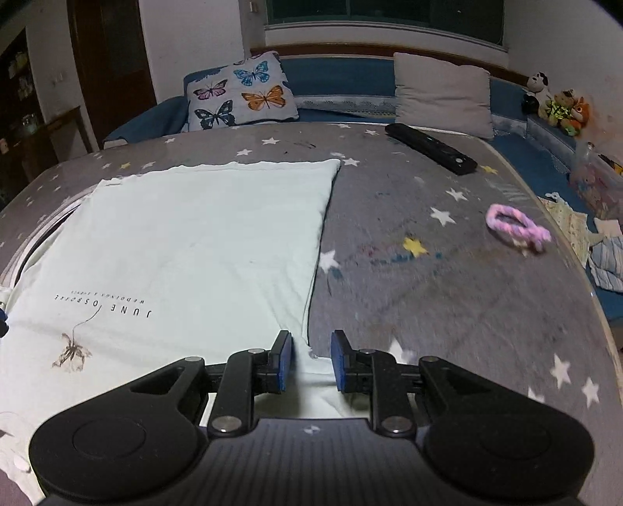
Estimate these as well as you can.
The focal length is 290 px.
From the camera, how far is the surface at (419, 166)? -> Maybe 342 mm.
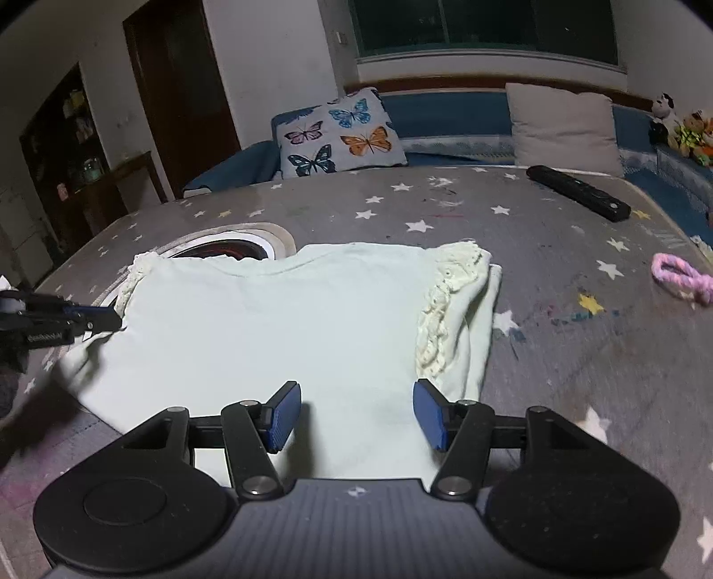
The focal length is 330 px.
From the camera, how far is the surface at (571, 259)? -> Maybe 248 mm.
